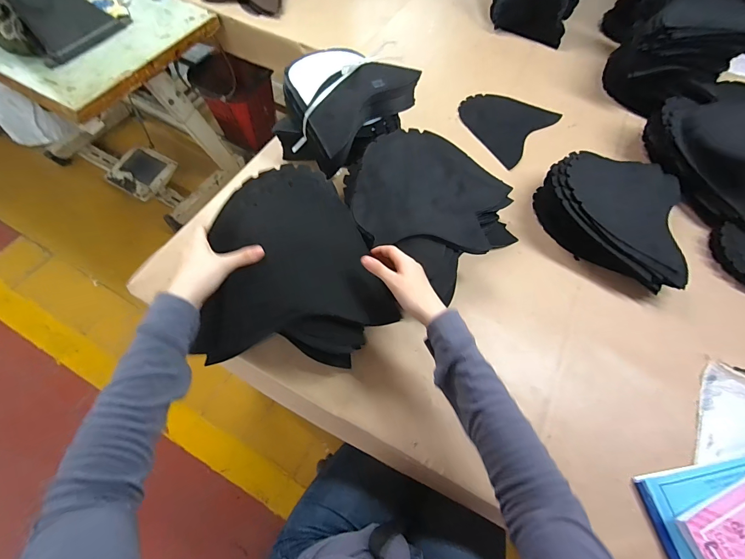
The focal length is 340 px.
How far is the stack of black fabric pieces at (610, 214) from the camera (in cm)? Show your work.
Edges: (532, 197), (688, 269)
Actual span ≈ 34.7 cm
Apparent span = √((688 - 532)² + (269 - 197)²) = 172 px
Distance = focal length · actual span / apparent span = 340 · 34.7 / 172 = 68.6 cm
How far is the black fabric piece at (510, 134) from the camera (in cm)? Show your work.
Edges: (461, 101), (521, 158)
Actual span ≈ 21.3 cm
Apparent span = √((521 - 461)² + (158 - 101)²) = 83 px
Distance = focal length · actual span / apparent span = 340 · 21.3 / 83 = 87.3 cm
